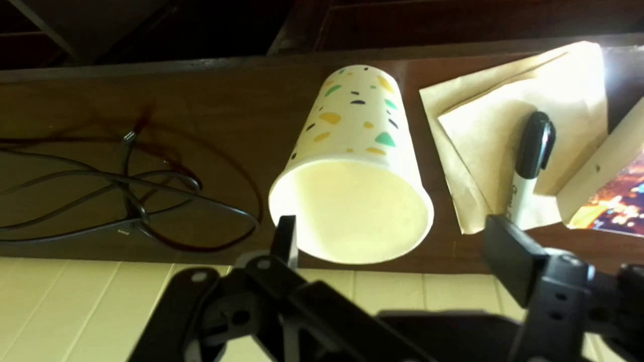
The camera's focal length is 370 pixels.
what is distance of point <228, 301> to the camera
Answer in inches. 4.3 in
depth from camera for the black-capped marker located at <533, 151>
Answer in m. 0.260 m
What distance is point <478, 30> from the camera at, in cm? 34.0 cm
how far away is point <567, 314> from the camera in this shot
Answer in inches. 3.4 in
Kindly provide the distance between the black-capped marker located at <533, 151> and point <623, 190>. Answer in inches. 2.7 in
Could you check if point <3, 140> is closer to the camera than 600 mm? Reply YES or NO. YES
